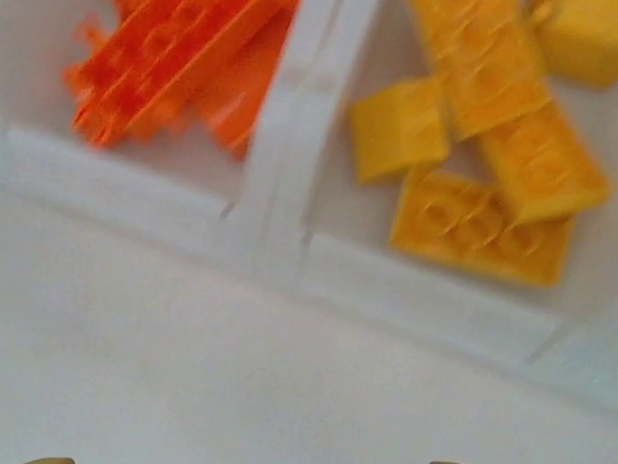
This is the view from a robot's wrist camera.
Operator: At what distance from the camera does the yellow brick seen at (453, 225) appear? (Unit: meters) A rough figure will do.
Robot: Around 0.21 m.
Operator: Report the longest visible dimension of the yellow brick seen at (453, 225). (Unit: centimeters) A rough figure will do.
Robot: It measures roughly 6 cm.
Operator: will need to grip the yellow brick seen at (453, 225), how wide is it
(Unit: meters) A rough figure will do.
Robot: roughly 0.03 m
